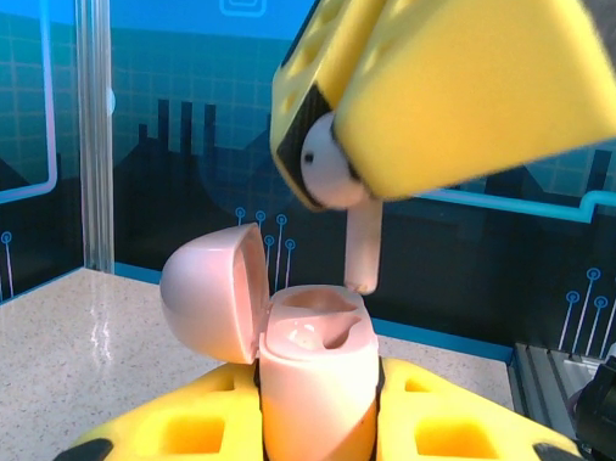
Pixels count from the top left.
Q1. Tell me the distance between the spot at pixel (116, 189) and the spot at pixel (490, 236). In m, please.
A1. 0.638 m

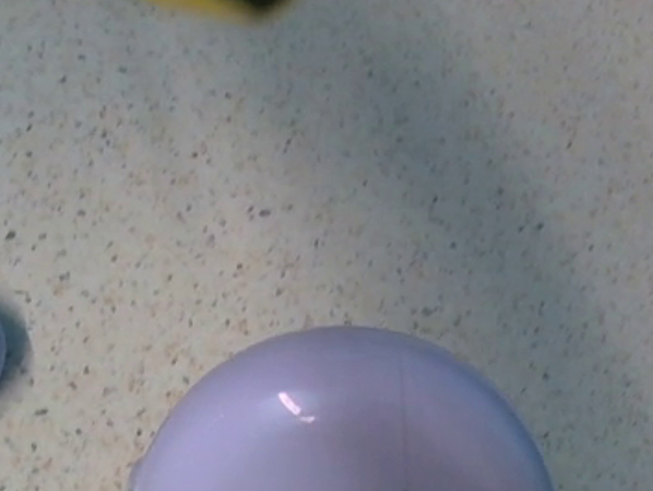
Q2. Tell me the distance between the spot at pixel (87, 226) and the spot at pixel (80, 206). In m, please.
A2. 0.010 m

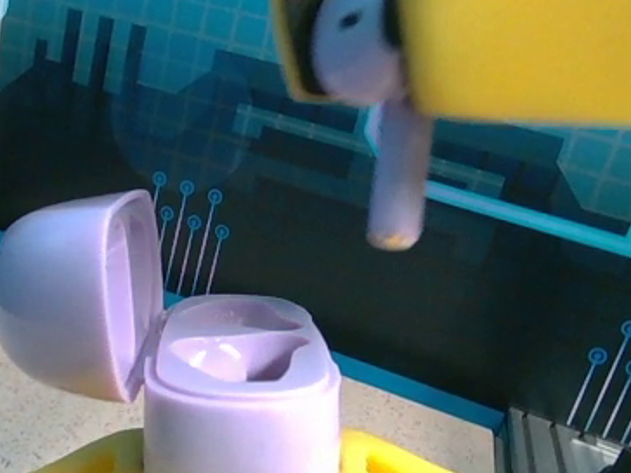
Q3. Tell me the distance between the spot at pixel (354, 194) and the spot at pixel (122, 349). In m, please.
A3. 0.688 m

